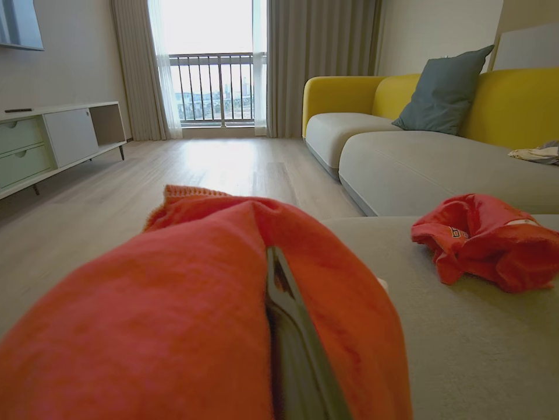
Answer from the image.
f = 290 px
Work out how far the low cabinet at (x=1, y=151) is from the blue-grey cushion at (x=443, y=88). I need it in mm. roughly 2205 millimeters
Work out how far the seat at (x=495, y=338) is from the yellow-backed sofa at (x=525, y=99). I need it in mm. roughly 1295 millimeters
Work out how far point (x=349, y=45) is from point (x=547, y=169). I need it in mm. roughly 3009 millimeters
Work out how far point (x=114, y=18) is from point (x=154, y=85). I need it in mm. roughly 757 millimeters
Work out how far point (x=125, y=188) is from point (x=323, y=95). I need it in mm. roughly 1902 millimeters
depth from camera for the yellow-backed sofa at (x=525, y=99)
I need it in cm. roughly 118 centimeters
